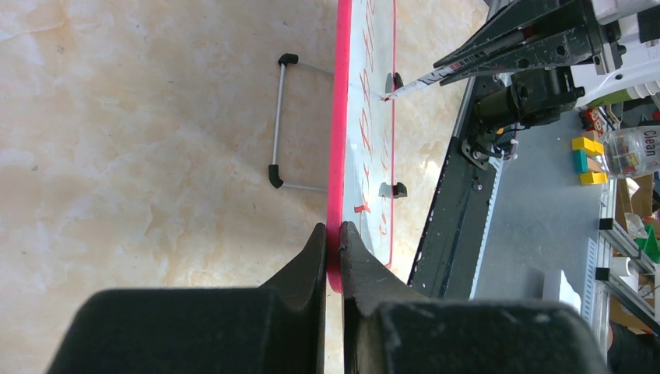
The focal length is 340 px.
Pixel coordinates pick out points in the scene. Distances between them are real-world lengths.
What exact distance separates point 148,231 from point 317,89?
0.241 meters

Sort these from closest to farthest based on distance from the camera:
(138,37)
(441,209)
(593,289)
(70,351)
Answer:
(70,351) → (138,37) → (441,209) → (593,289)

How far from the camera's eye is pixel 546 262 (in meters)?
0.645

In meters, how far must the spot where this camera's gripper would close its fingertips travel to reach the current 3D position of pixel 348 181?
0.023

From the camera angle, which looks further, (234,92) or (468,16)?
(468,16)

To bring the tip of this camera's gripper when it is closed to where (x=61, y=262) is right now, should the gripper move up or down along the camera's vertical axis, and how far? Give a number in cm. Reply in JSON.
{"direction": "down", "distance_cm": 3.9}

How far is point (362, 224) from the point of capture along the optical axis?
0.646 feet

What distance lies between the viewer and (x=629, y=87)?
16.63 inches

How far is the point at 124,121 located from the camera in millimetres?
293

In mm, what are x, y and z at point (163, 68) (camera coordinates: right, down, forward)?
(-164, -113, 317)

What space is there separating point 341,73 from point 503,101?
18.18 inches

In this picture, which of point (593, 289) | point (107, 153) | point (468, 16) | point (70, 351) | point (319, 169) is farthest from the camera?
point (593, 289)

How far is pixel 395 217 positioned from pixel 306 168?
0.145 m

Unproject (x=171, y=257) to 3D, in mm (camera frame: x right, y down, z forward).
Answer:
(-147, 63, 299)

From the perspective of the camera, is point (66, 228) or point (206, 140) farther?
point (206, 140)

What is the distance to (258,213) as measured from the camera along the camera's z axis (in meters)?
0.348

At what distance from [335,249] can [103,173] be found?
10.27 inches

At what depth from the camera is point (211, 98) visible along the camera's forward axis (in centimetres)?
33.7

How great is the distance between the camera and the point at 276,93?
14.91 inches

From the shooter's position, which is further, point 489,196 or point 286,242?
point 489,196

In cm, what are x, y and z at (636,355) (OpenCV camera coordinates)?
(70.2, 39.3, 77.8)

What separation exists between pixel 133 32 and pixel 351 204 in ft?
0.937

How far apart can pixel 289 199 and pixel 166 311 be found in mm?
336

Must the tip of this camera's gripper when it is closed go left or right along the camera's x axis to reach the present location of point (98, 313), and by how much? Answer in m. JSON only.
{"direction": "left", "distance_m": 0.025}

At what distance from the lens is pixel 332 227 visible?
135 mm

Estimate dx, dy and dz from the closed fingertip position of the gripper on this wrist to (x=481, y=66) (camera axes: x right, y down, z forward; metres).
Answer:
(0.120, -0.118, 0.125)

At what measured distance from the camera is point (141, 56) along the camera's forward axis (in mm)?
307
